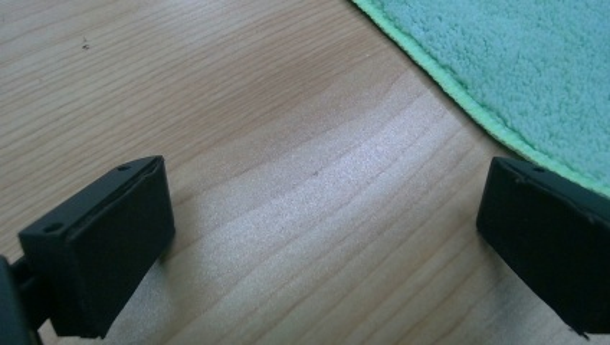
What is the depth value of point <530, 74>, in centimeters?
About 12.0 centimeters
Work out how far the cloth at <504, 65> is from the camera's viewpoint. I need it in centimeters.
About 12.1 centimeters
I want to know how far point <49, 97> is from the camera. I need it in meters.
About 0.114 meters
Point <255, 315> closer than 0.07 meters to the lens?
No
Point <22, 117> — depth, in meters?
About 0.111 meters
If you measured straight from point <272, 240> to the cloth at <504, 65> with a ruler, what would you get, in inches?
About 4.4 inches
